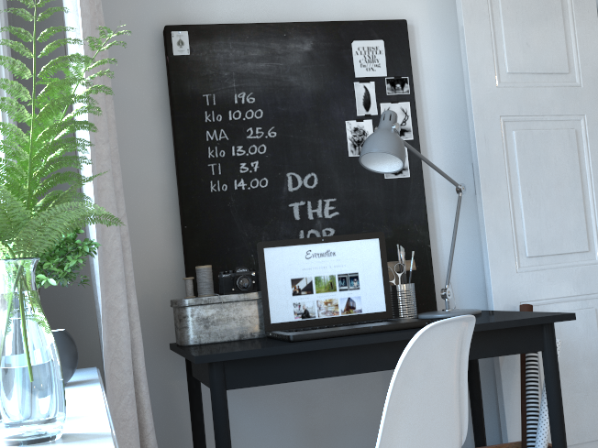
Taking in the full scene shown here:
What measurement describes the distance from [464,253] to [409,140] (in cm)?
50

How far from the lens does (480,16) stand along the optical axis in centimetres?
319

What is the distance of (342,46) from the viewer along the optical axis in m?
3.15

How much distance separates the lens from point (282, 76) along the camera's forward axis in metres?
3.07

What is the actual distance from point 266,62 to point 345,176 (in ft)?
1.70

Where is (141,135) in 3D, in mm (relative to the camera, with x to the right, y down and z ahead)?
(-577, -326, 2970)

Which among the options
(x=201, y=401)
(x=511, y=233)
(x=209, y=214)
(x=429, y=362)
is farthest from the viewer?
(x=511, y=233)

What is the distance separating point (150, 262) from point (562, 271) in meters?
1.60

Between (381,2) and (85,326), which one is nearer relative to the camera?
(85,326)

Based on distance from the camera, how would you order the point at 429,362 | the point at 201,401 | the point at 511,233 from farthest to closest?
the point at 511,233 → the point at 201,401 → the point at 429,362

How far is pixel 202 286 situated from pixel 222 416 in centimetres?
59

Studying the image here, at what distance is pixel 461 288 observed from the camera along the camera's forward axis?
10.7 feet

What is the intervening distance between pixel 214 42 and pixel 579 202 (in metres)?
1.57

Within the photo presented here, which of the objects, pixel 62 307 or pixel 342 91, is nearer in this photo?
pixel 62 307

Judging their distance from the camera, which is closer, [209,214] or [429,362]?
[429,362]

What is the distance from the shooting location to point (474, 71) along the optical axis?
3151 millimetres

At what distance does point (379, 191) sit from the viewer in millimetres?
3131

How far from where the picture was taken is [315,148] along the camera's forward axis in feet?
10.1

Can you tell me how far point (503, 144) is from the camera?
3.18 meters

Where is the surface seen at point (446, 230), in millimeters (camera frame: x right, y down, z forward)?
(581, 26, 3253)

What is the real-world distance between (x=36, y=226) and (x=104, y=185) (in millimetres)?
1055

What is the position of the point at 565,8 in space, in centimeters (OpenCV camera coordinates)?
(107, -87, 337)

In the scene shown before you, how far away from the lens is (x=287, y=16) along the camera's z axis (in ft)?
10.4
